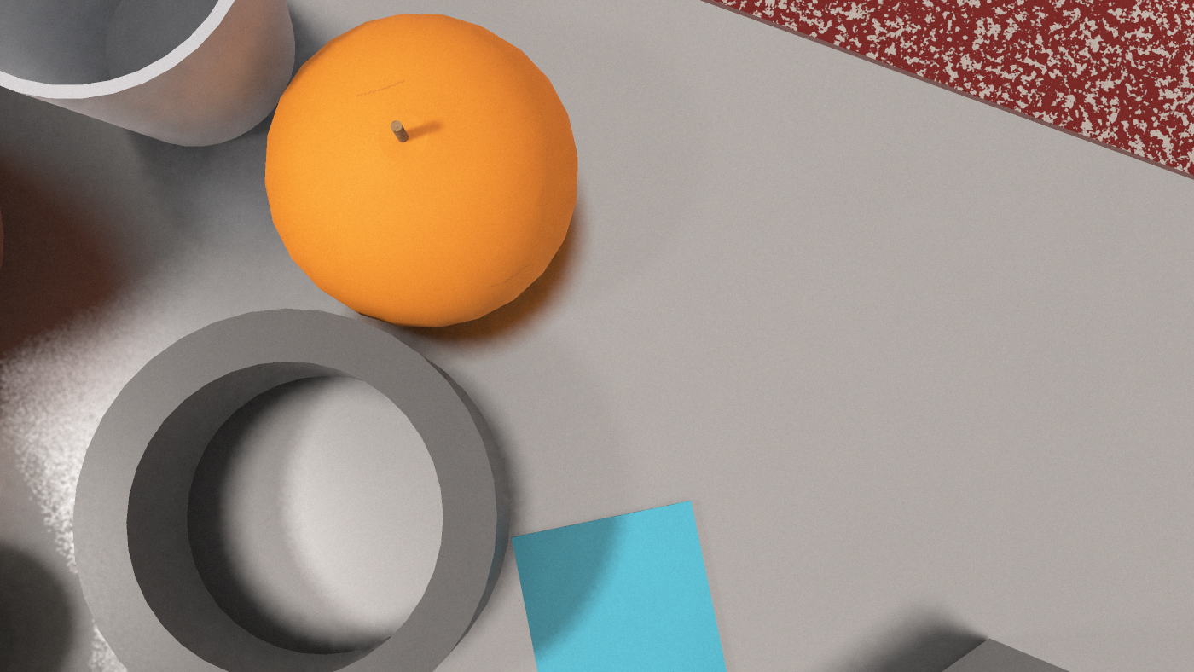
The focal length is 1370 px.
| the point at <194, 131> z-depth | 36 centimetres |
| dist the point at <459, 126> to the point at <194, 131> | 9 centimetres |
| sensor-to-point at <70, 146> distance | 39 centimetres |
